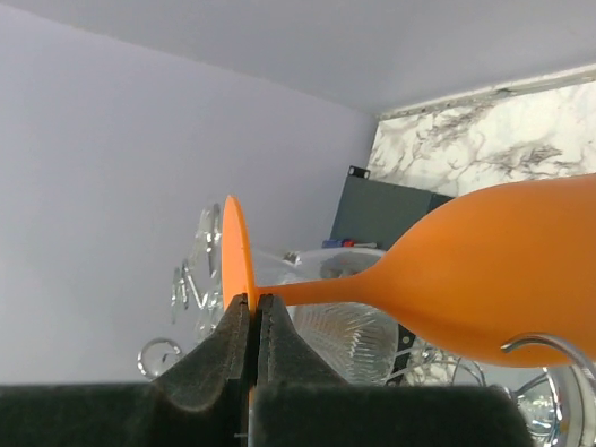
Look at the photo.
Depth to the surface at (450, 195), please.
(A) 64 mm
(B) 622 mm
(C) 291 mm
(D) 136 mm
B

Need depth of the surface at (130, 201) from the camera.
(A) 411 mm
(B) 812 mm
B

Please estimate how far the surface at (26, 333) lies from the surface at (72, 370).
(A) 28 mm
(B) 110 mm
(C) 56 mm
B

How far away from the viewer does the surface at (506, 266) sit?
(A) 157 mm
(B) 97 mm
A

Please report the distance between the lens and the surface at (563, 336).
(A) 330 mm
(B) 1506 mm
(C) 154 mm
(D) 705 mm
C

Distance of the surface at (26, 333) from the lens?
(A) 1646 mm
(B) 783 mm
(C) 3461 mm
B

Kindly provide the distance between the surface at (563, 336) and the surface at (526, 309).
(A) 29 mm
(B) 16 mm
B

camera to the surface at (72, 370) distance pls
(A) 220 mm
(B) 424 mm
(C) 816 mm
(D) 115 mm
C

